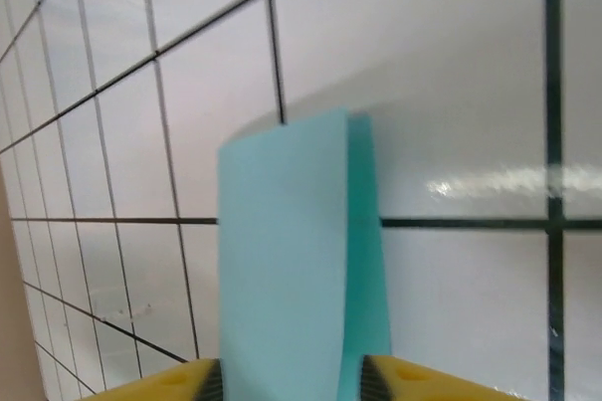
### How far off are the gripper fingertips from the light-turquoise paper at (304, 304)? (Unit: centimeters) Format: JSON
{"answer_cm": 7.6}

